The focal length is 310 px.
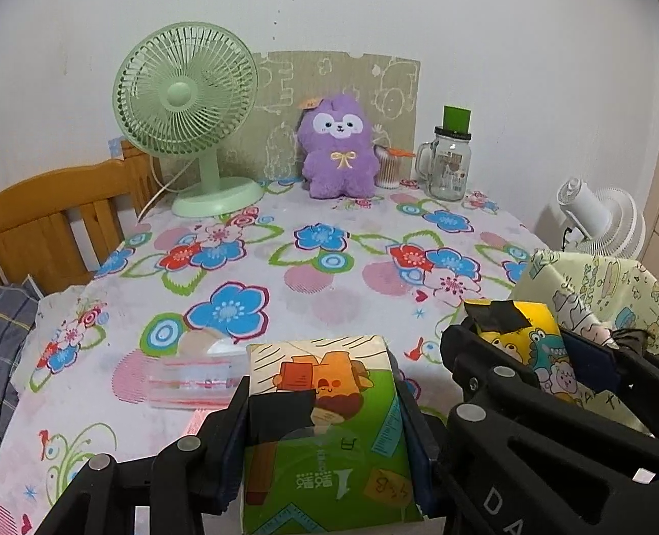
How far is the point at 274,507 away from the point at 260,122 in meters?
0.659

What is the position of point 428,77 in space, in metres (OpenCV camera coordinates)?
(0.215, -0.425, 0.574)

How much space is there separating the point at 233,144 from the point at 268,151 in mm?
77

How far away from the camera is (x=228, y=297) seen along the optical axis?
0.311 meters

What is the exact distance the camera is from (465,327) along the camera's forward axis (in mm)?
123

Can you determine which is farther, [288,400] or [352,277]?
[352,277]

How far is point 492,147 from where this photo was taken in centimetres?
66.9

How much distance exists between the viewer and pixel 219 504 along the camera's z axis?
0.056 metres

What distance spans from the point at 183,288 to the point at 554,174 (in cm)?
95.8

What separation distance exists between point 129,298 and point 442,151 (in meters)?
0.559

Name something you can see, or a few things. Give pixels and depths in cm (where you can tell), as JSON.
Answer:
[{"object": "green fan", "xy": [189, 111], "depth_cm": 36.5}, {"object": "purple plush toy", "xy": [339, 151], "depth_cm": 52.8}, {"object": "clear plastic packet", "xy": [191, 381]}, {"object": "glass mug jar", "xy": [448, 162]}, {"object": "flowered cloth", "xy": [309, 264], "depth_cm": 36.5}, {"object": "wooden bed", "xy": [44, 223]}]

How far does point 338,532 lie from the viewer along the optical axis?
0.062 m

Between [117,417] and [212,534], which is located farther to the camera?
[117,417]

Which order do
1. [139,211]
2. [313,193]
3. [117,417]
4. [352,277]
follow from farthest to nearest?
[139,211], [313,193], [352,277], [117,417]

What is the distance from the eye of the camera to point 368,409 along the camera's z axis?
0.090 m

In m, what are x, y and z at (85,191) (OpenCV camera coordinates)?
(-0.565, -0.198, 0.555)

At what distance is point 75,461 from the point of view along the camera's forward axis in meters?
0.141

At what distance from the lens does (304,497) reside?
6.9cm
